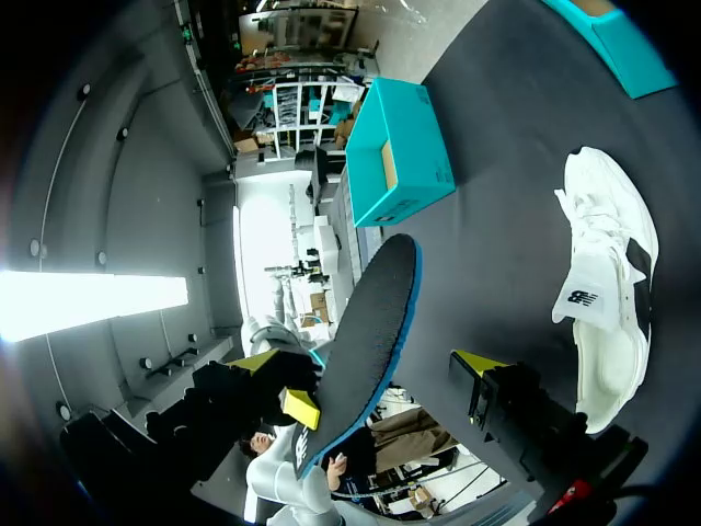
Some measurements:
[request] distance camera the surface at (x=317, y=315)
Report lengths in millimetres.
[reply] Approximately 4499 millimetres
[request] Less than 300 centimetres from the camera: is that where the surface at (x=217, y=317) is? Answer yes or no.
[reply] No
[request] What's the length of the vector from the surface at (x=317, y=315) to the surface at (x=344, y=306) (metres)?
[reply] Approximately 2.684 metres
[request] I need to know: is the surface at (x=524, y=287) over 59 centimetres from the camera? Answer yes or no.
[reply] No
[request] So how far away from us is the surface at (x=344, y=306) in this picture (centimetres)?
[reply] Approximately 201.0 centimetres
